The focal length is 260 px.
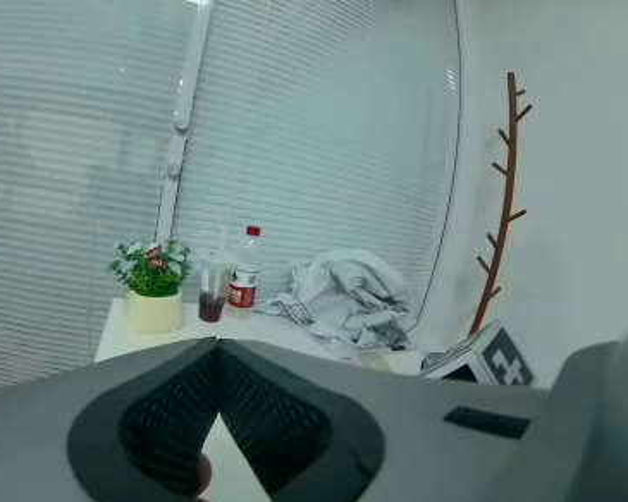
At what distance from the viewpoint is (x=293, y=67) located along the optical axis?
60.1cm

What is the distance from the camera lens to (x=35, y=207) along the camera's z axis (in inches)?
13.59

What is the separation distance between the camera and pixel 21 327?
0.382 metres

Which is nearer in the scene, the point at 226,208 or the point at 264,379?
the point at 264,379

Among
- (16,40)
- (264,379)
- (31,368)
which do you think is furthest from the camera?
(31,368)

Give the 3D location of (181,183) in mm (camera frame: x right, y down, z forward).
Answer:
(-298, -153, 525)

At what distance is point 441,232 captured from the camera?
3.785 ft

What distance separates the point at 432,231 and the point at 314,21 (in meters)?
0.901

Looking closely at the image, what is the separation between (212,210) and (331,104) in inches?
18.06

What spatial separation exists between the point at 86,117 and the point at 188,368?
603 millimetres

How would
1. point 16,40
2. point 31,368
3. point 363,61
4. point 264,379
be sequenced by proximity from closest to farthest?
point 264,379
point 16,40
point 31,368
point 363,61

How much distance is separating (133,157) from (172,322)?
373 mm

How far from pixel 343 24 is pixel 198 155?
24.57 inches

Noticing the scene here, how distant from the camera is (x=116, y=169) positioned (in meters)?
0.430

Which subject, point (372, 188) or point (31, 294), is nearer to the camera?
point (31, 294)

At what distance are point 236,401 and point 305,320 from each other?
22.89 inches

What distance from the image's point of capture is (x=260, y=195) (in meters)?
0.647

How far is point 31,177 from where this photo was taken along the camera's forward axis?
12.74 inches

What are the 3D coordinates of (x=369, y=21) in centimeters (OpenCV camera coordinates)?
(24.5, -74.3, 70.5)

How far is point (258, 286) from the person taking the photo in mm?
718

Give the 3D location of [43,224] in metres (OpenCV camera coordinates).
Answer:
(-0.580, -0.035, 0.367)

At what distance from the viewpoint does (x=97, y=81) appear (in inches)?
13.61

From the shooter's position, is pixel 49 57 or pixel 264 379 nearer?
pixel 264 379
